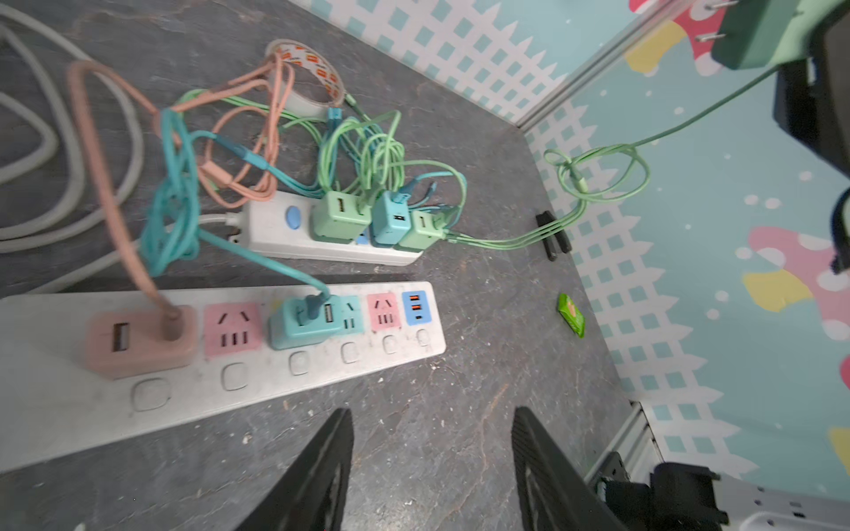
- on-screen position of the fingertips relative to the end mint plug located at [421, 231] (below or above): Below.
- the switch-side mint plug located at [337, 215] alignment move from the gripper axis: Left: 3 in, then up: 0 in.
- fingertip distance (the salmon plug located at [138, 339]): 6 in.
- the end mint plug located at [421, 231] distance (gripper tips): 9 in.
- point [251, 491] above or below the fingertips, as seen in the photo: Below.
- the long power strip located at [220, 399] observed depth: 7 in.
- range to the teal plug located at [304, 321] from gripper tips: 5 in.
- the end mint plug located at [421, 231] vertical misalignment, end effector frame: Down: 1 in.
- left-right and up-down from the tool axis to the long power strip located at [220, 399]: Left: 5 in, then down: 3 in.
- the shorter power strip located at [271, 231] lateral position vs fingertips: Left: 5 in.
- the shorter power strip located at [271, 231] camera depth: 10 in.
